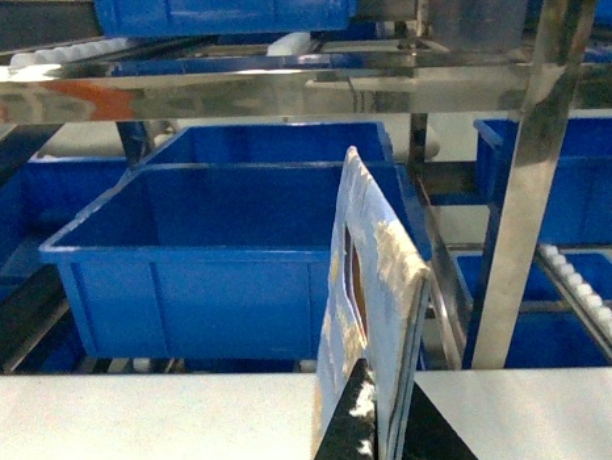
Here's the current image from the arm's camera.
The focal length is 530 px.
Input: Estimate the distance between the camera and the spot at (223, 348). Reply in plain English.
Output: It's 689 mm away.
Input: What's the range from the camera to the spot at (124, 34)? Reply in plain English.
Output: I'd estimate 739 mm.
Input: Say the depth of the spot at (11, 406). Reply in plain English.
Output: I'd say 604 mm.
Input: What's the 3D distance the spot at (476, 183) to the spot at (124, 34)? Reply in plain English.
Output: Somewhere around 841 mm.
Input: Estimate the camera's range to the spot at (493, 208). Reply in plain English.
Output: It's roughly 493 mm from the lens.
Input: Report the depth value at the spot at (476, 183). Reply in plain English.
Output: It's about 1247 mm away.
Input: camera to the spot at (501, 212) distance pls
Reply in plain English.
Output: 469 mm.
